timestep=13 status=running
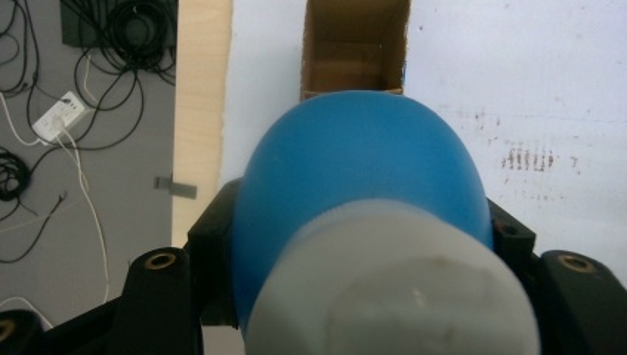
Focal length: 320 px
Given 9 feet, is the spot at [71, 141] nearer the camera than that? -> Yes
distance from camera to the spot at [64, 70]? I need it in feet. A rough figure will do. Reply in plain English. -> Approximately 4 feet.
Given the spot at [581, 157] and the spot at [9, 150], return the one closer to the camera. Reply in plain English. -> Looks like the spot at [581, 157].
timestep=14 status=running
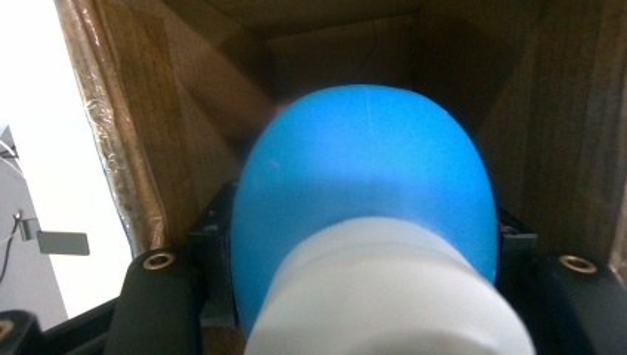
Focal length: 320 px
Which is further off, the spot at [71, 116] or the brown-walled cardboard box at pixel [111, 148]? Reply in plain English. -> The spot at [71, 116] is the more distant one.
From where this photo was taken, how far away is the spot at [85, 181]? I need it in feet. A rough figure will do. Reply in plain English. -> It's about 1 foot away.
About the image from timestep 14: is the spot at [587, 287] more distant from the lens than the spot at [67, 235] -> No
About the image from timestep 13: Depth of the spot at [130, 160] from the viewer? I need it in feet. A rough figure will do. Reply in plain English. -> Close to 4 feet.
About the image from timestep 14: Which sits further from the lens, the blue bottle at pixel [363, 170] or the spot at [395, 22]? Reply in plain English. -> The spot at [395, 22] is the more distant one.
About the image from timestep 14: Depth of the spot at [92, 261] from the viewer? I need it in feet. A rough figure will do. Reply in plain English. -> Its depth is about 1 foot.
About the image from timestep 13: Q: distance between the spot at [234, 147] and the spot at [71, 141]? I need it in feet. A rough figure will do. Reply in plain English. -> Somewhere around 4 feet.
